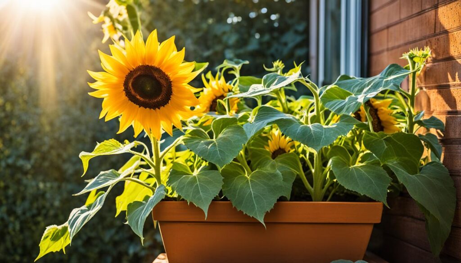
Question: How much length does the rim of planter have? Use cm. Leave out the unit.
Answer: 38.7

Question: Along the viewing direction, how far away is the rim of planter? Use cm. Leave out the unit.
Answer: 113.6

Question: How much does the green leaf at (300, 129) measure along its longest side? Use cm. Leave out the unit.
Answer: 17.0

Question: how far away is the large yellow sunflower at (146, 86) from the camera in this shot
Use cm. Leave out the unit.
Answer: 114.4

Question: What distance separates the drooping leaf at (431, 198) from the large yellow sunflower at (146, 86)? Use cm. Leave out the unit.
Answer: 51.0

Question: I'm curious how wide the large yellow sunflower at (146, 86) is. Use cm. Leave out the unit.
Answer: 18.9

